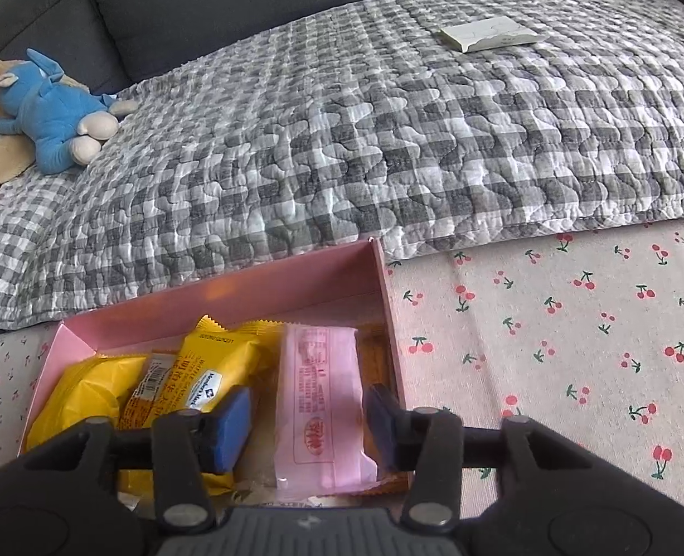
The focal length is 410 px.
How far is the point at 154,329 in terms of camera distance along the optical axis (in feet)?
0.924

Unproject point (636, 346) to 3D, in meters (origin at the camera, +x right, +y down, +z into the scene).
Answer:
(0.173, 0.037, 0.195)

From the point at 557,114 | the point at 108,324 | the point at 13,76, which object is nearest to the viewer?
the point at 557,114

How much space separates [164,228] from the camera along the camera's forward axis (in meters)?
0.312

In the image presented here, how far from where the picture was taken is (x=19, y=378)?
318 mm

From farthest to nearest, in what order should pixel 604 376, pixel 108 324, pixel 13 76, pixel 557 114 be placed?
pixel 13 76 → pixel 108 324 → pixel 557 114 → pixel 604 376

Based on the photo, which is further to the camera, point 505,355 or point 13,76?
point 13,76

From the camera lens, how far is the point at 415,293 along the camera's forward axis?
26.4 cm

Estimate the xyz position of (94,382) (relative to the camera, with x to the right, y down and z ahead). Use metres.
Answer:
(-0.160, 0.067, 0.230)

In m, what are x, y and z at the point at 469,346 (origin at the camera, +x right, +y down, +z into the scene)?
(0.074, 0.038, 0.229)

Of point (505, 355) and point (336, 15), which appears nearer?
point (505, 355)

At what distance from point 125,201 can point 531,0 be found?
56.1 cm

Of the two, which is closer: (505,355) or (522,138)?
(505,355)

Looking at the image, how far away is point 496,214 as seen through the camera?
0.250 meters

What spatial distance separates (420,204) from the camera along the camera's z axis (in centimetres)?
26.3

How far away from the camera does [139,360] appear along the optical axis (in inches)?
10.33

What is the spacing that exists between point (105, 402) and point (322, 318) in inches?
6.04

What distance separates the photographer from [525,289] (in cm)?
24.3

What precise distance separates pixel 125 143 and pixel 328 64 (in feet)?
0.925

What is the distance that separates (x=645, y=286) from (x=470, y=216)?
0.129 m

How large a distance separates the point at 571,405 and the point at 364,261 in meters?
0.144

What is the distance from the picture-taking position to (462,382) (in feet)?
0.707

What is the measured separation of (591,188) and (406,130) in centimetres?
13.4
